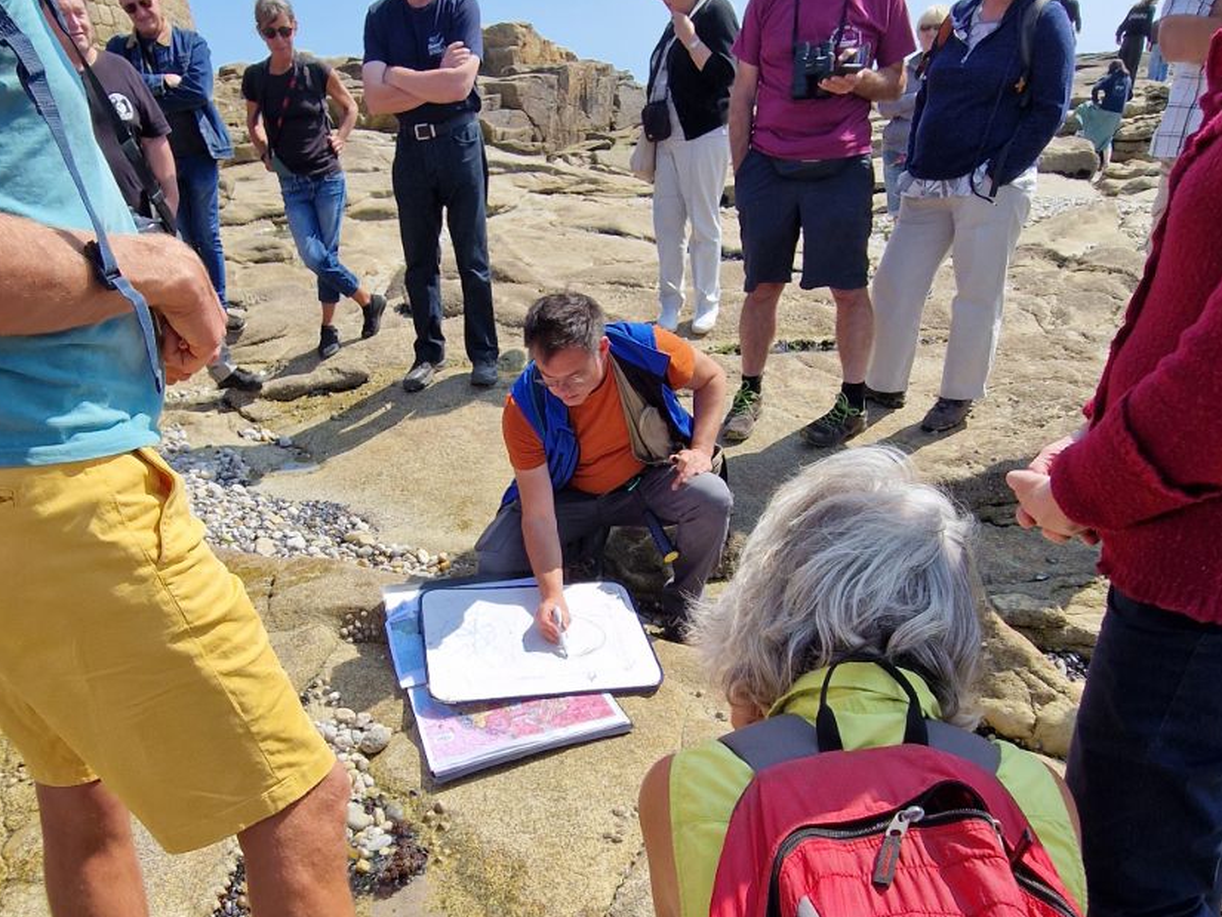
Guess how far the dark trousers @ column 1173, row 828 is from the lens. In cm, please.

147.5 cm

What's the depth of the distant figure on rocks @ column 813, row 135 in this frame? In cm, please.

357.8 cm

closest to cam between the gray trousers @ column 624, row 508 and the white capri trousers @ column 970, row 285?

the gray trousers

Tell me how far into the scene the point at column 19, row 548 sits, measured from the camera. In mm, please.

1307 mm

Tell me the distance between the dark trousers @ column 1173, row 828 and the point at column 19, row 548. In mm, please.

1320 mm

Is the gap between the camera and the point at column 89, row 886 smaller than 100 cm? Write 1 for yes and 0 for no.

0

